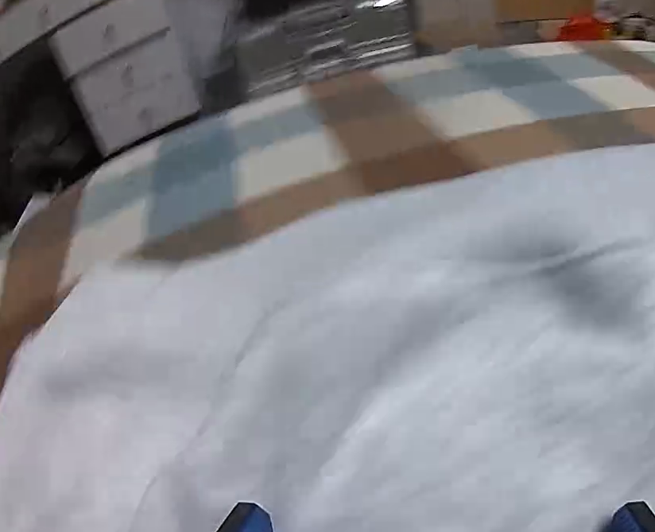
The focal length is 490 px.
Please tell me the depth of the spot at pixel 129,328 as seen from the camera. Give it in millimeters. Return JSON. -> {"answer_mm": 155}
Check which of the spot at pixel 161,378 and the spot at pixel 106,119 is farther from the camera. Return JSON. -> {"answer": "spot at pixel 106,119"}
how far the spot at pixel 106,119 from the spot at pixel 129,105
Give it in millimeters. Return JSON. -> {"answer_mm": 82}
